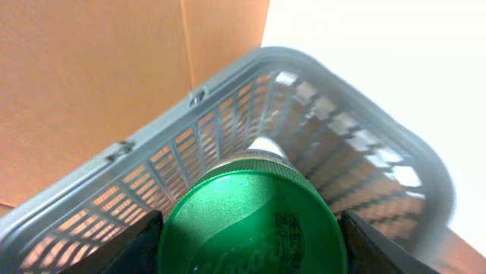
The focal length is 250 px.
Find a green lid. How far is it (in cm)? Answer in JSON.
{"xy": [252, 224], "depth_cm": 8.4}
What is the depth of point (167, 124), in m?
0.271
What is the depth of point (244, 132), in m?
0.454
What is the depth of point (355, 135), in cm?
34.8
